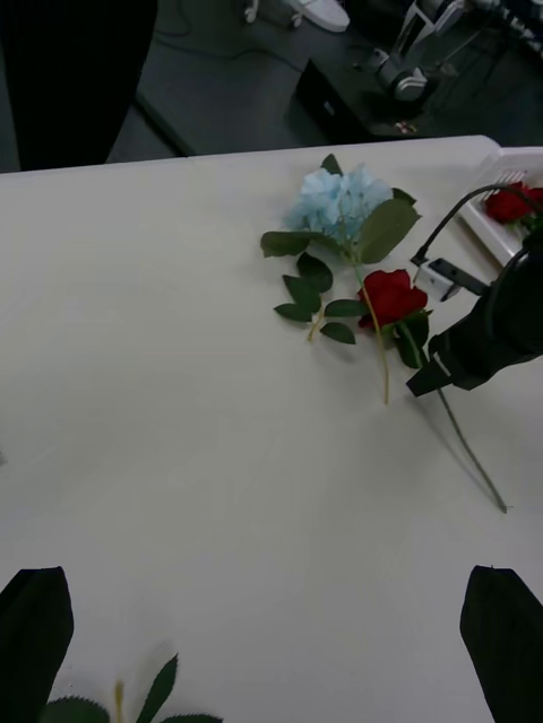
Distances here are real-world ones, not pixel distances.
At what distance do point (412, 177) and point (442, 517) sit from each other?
0.62 metres

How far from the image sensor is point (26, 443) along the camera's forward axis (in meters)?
0.34

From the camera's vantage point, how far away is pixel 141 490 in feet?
1.16

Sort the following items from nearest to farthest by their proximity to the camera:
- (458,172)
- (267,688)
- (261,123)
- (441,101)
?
(267,688)
(458,172)
(261,123)
(441,101)

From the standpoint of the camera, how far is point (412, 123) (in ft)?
7.79

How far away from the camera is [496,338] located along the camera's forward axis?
1.363ft

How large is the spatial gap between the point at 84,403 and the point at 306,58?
3002 mm

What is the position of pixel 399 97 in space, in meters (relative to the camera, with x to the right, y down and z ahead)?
(0.676, -1.371, 2.275)

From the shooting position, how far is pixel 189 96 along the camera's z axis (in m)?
2.00

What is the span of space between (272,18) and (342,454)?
3232 millimetres

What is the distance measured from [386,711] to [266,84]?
8.672 ft

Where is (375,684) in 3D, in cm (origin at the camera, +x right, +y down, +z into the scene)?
(8.5, 25.9, 35.2)

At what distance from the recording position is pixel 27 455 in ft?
1.09

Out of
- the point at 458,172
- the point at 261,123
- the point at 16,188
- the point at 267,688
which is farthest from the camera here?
the point at 261,123

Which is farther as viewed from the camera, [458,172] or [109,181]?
[458,172]

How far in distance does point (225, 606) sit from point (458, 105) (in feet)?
12.66

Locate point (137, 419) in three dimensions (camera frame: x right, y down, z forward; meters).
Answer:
(-0.113, 0.050, 0.380)

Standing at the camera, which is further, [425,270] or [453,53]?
[453,53]

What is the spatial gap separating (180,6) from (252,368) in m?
2.76

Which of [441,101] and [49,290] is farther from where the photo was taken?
[441,101]

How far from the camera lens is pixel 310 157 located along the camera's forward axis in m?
0.70

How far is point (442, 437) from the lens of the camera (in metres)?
0.52

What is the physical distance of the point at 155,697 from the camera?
291 millimetres
